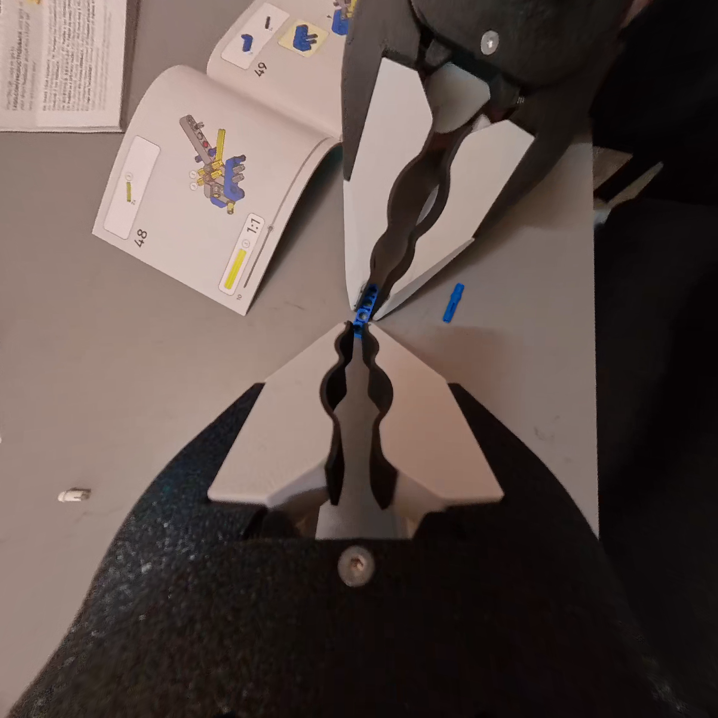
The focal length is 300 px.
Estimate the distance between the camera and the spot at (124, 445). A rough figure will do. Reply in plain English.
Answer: Around 161 millimetres.
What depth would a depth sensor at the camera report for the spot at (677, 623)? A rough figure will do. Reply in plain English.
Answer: Looks like 149 millimetres.
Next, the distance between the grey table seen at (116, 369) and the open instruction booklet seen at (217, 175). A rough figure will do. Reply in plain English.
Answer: Around 121 millimetres, point to point.
